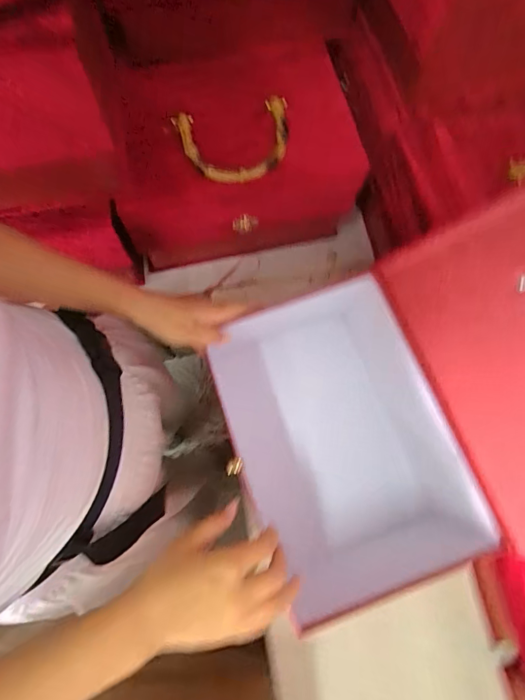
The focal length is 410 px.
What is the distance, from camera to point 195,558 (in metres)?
0.35

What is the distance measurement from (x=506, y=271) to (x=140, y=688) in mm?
573

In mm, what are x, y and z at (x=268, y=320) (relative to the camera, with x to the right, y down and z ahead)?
(6, -49, 592)

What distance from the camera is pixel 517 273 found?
373mm

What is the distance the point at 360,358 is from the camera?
0.58 metres

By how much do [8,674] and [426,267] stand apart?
18.71 inches

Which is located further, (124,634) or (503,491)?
(503,491)

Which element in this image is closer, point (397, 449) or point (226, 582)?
point (226, 582)

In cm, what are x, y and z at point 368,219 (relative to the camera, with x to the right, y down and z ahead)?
(18.4, -23.9, 71.2)

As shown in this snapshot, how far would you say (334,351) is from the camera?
1.950 feet

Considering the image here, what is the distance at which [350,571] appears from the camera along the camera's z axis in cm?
53.8

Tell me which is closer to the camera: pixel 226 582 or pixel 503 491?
pixel 226 582

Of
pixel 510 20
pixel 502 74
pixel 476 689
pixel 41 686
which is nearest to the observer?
pixel 41 686

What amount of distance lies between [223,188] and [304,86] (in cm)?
18.4

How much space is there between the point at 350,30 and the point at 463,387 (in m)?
0.44

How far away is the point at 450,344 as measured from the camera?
0.42 meters

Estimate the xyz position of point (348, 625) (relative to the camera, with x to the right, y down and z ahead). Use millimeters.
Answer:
(100, 325, 536)

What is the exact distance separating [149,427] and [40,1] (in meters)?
0.37

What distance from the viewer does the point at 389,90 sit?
1.629ft

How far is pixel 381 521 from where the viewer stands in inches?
21.92

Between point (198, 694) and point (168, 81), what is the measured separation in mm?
722

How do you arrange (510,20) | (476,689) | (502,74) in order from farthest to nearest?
(476,689) → (502,74) → (510,20)

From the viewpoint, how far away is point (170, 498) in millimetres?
514
